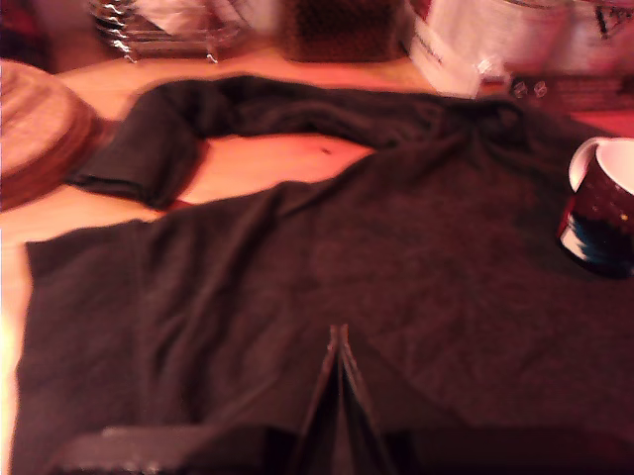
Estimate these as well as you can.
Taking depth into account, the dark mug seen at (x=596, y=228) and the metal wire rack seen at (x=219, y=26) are 42.7 cm apart.
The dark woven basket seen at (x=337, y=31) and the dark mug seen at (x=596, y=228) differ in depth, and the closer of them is the dark mug.
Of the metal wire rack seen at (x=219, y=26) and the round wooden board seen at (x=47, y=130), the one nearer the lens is the round wooden board.
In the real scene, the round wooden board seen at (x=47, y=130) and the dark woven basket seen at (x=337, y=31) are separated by 32.9 cm, point to point.
